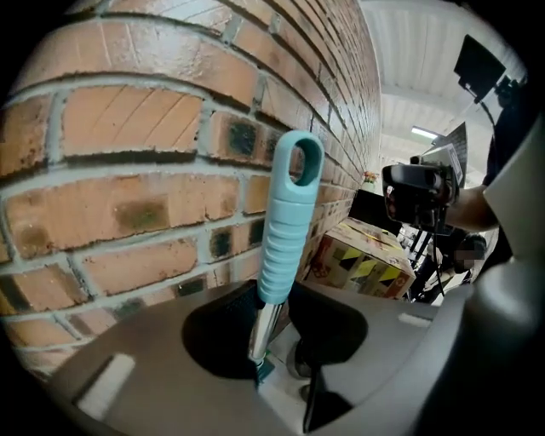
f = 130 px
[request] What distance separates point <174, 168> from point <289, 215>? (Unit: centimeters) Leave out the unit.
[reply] 9.5
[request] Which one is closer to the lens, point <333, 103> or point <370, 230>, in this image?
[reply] point <333, 103>
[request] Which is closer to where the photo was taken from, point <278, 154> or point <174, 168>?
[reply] point <278, 154>
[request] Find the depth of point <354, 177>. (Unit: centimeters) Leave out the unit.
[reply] 66.6
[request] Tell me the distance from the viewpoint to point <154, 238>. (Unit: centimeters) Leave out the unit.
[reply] 8.8
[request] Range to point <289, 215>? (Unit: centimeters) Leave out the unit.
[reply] 6.8
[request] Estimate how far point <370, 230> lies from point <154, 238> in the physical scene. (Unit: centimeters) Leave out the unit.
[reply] 95.9
